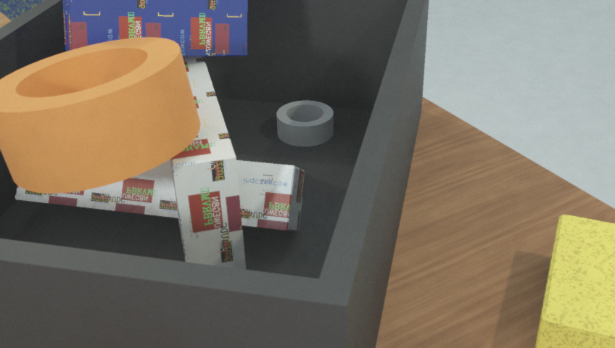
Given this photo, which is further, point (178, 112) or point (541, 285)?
point (541, 285)

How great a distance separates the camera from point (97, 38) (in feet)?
1.642

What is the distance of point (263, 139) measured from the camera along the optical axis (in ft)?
2.032

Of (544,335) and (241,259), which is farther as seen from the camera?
(241,259)

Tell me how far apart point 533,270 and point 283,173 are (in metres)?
0.174

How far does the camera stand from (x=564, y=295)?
1.294 feet

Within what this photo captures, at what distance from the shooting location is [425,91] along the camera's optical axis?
8.605 ft

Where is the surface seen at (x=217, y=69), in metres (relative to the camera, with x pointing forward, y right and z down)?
(0.673, -0.084, -0.097)

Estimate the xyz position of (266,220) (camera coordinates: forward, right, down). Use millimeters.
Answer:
(473, -27, 30)

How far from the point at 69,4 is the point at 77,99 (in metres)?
0.148

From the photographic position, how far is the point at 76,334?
314 mm

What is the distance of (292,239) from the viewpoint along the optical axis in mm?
499

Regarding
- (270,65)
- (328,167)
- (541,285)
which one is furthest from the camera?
(270,65)

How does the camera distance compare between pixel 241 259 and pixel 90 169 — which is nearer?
pixel 90 169

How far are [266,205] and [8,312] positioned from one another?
0.193 metres

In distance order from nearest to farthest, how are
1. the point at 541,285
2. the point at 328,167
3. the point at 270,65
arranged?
1. the point at 541,285
2. the point at 328,167
3. the point at 270,65

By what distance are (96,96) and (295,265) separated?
0.176 m

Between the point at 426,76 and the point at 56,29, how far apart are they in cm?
226.3

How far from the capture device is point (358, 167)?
0.354 m

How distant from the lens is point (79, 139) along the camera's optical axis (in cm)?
37.4

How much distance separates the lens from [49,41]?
0.572 metres

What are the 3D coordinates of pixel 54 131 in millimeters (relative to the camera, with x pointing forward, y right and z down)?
(371, -129, -22)

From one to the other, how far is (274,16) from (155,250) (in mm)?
247
